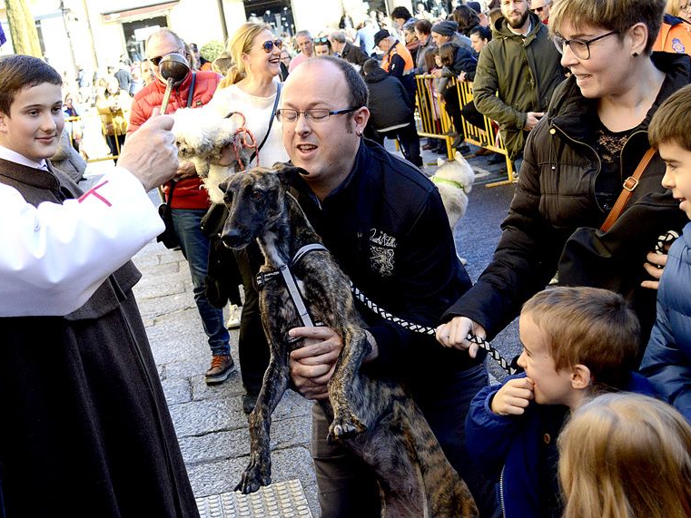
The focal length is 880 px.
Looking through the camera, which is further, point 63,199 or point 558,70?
point 558,70

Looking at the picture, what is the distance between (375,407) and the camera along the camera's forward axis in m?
2.93

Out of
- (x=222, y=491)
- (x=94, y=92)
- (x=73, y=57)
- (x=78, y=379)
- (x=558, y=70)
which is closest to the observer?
(x=78, y=379)

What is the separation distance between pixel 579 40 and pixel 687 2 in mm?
6473

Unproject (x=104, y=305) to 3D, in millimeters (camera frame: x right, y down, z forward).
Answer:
(-857, 165, 3116)

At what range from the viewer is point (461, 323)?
291 cm

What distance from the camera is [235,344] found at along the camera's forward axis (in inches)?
281

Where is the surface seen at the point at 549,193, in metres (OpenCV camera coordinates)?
(0.73, -0.23, 3.20)

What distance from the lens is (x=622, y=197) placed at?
3001mm

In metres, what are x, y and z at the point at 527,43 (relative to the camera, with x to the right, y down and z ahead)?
(1.74, -2.07, 8.57)

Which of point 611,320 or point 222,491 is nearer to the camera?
point 611,320

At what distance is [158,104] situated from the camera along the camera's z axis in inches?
268

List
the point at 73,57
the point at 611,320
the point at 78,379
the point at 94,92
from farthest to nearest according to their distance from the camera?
the point at 73,57, the point at 94,92, the point at 78,379, the point at 611,320

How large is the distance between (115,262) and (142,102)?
181 inches

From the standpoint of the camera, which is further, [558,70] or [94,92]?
[94,92]

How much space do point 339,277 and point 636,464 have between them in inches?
48.1

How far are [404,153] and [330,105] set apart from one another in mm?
9491

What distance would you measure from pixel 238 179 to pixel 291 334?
23.1 inches

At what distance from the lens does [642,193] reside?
2972 mm

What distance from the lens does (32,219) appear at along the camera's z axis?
7.84ft

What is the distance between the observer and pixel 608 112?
315cm

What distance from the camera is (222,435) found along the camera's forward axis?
17.4ft

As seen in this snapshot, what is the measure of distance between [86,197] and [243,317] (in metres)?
1.73
